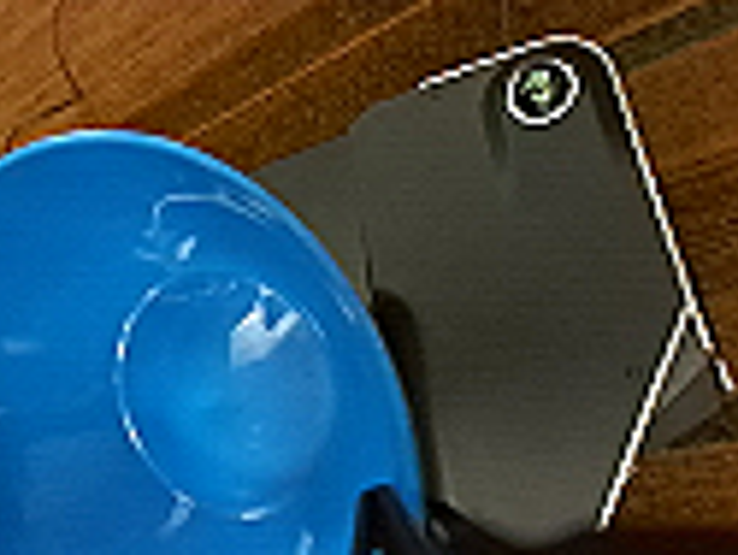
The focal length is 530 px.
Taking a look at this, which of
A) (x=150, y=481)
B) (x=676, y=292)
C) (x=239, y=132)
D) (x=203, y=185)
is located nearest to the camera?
(x=203, y=185)

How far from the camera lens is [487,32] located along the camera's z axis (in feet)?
2.405

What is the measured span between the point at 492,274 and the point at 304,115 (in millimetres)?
509

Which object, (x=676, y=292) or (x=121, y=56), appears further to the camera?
(x=121, y=56)

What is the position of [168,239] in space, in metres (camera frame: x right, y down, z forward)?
(-0.066, -0.013, 0.170)

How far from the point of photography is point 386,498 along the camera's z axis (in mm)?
114

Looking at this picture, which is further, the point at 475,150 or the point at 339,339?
the point at 475,150

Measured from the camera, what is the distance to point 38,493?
0.172 metres

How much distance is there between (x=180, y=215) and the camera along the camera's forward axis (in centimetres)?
16.1

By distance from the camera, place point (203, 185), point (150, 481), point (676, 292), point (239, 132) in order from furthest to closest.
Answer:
point (239, 132), point (676, 292), point (150, 481), point (203, 185)

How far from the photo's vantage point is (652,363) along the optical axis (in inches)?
15.06

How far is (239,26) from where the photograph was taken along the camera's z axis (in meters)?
0.891

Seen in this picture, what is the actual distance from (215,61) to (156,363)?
0.846 metres

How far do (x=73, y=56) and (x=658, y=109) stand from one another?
3.441 ft

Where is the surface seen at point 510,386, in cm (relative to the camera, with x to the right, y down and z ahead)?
(10.7, 8.4, 42.0)

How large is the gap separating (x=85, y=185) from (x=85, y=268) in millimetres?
34

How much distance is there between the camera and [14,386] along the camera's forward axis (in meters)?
0.172

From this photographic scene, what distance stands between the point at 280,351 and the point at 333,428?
0.030 meters

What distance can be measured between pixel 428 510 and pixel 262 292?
91 millimetres

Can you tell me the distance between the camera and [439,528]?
3.99 inches

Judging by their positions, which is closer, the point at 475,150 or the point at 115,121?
the point at 475,150

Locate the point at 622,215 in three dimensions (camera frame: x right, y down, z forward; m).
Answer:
(0.186, -0.046, 0.415)

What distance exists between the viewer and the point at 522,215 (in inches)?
17.43
